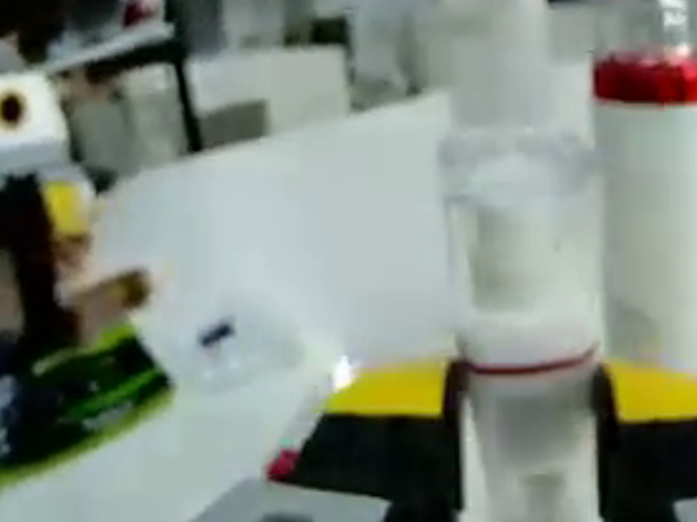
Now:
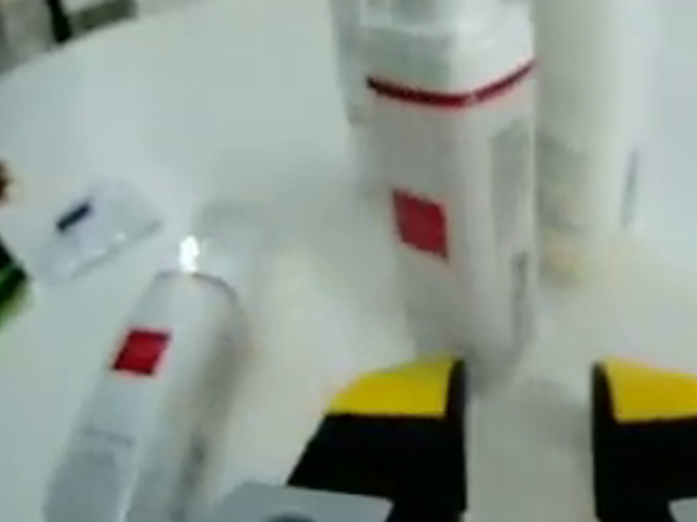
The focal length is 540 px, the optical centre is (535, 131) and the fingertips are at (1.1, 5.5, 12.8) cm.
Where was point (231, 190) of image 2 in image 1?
[363, 323]
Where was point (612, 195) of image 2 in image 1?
out of view
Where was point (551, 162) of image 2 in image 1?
[640, 330]
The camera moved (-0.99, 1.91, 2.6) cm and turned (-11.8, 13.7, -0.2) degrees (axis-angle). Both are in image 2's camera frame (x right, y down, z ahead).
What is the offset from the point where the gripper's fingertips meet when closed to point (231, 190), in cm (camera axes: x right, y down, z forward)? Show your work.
In image 1: (363, 323)
Lens distortion: too large to triangulate
Estimated depth ≈ 21.1 cm
Right of the camera ≈ -13.5 cm
Down from the camera ≈ 2.6 cm
From the fingertips = (right, down, depth) - fingertips = (-13.5, 2.6, 21.1) - (1.1, 5.5, 12.8) = (-14.6, -2.9, 8.3) cm
If I closed now, would that point be between the fingertips? no
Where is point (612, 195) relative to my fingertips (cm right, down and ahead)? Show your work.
In image 1: out of view, so can't triangulate
Estimated depth ≈ 15.2 cm
Right of the camera = (x - centre x) × depth / focal length = (612 - 535) × 15.2 / 540 = 2.2 cm
Down from the camera = (y - centre y) × depth / focal length = (195 - 131) × 15.2 / 540 = 1.8 cm
From the fingertips = (right, down, depth) - fingertips = (2.2, 1.8, 15.2) - (1.1, 5.5, 12.8) = (1.1, -3.7, 2.4) cm
If I closed now, would that point be between the fingertips? no
